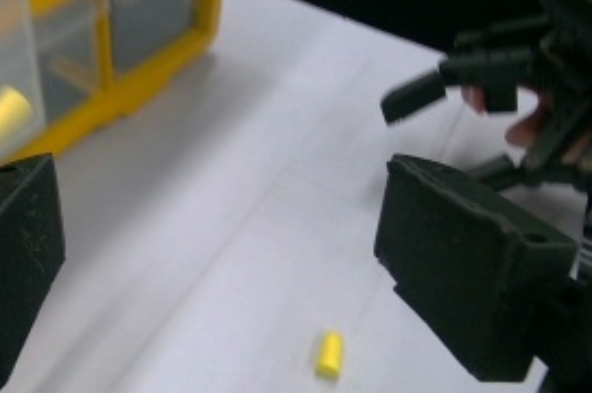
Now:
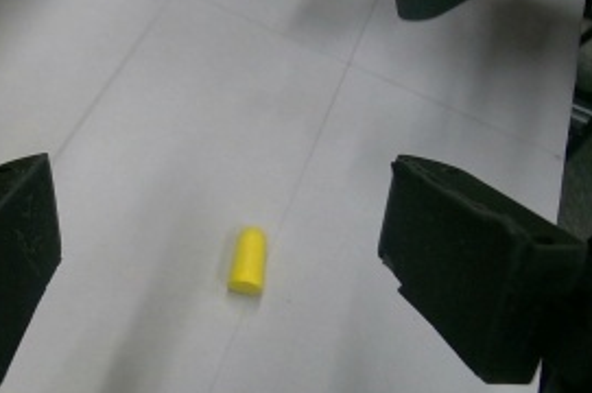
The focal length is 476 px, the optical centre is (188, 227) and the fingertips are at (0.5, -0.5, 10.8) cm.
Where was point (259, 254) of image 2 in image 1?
[337, 348]
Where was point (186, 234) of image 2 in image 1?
[286, 331]
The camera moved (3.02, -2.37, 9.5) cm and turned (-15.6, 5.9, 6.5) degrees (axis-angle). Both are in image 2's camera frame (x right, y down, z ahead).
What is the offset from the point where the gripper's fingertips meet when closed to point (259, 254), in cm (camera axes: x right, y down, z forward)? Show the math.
Match in image 1: (337, 348)
Lens distortion: small
Without the rotation = (337, 348) rotated by (15.6, -5.9, -6.5) degrees = (286, 201)
Shift in y = 201 - 254 = -53 px
Pixels from centre = 201 - 227 = -26 px
Depth = (focal length · move down - pixels from centre · move ahead) / shift = (476 · (-2.37) - (-26) · 9.5) / (-53) = (-1128.12 - (-247)) / (-53) = -881.12 / (-53) = 16.6 cm
Right of the camera = (x - centre x) · depth / focal length = (259 - 188) · 16.6 / 476 = 2.5 cm
Down from the camera = (y - centre y) · depth / focal length = (254 - 227) · 16.6 / 476 = 0.9 cm
Offset = (right, down, depth) - fingertips = (2.5, 0.9, 16.6) - (0.5, -0.5, 10.8) = (2.0, 1.4, 5.8) cm
If I closed now, would that point be between the fingertips? no
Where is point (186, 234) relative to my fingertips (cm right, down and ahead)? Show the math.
Match in image 1: (286, 331)
Lens distortion: small
Without the rotation = (286, 331) rotated by (15.6, -5.9, -6.5) degrees = (238, 191)
Shift in x = 238 - 186 = 52 px
Pixels from centre = 238 - 188 = 50 px
Depth = (focal length · move right - pixels from centre · move ahead) / shift = (476 · 3.02 - 50 · 9.5) / 52 = (1437.52 - 475) / 52 = 962.52 / 52 = 18.5 cm
Right of the camera = (x - centre x) · depth / focal length = (186 - 188) · 18.5 / 476 = -0.1 cm
Down from the camera = (y - centre y) · depth / focal length = (234 - 227) · 18.5 / 476 = 0.3 cm
Offset = (right, down, depth) - fingertips = (-0.1, 0.3, 18.5) - (0.5, -0.5, 10.8) = (-0.6, 0.8, 7.7) cm
If I closed now, would that point be between the fingertips? no
